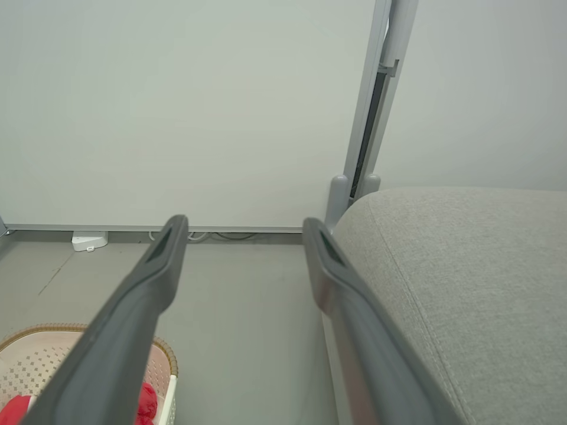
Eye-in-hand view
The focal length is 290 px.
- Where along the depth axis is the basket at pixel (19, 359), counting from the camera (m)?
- About 0.389 m.
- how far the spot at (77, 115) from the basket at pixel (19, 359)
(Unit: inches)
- That's roughly 19.0 in.
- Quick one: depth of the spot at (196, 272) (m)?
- Maybe 0.736 m.
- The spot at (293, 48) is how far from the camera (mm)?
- The camera is 556 mm from the spot at (293, 48).
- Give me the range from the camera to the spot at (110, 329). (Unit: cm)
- Approximately 6.0 cm.
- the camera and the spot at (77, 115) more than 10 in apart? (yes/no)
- yes
